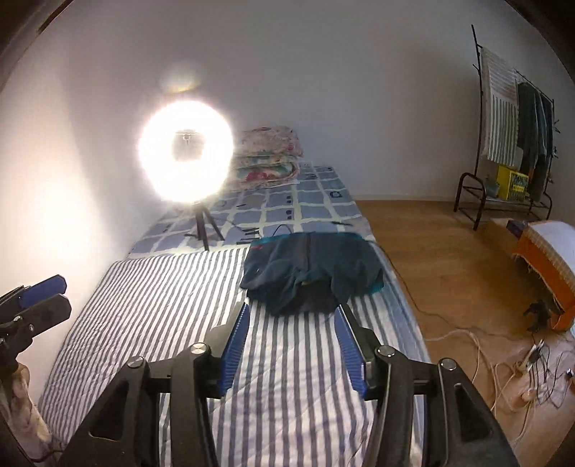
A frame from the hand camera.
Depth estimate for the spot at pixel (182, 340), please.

17.1 in.

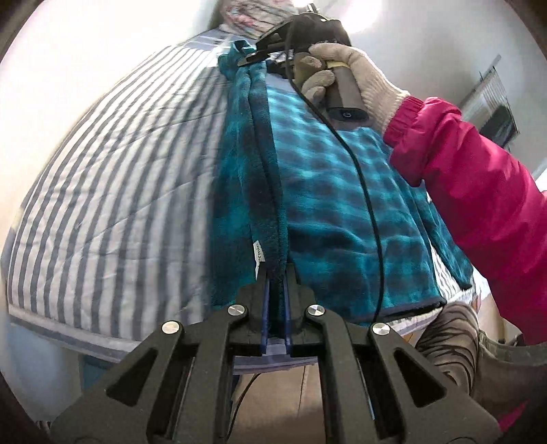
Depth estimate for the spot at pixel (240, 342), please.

2.6 in.

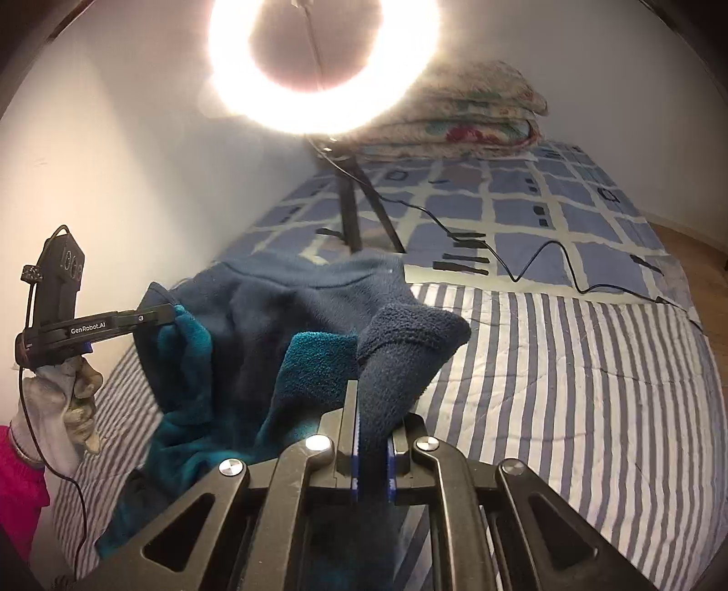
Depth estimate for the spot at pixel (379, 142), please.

32.0 in.

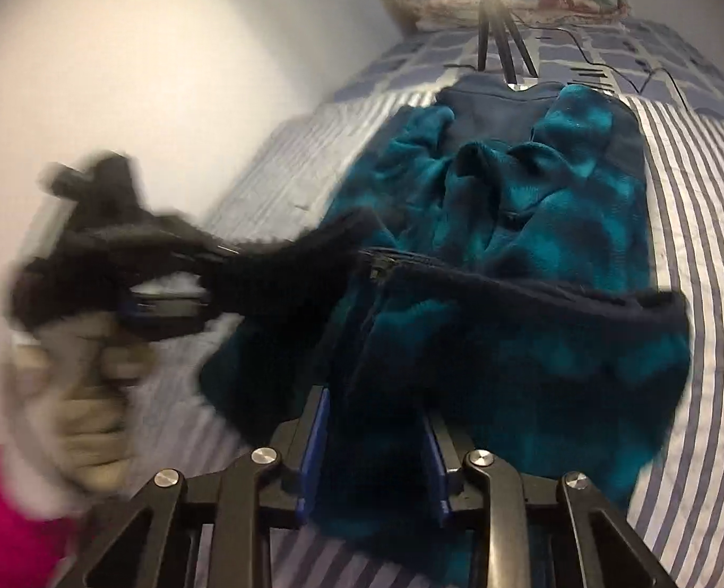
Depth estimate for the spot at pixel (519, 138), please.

11.6 in.

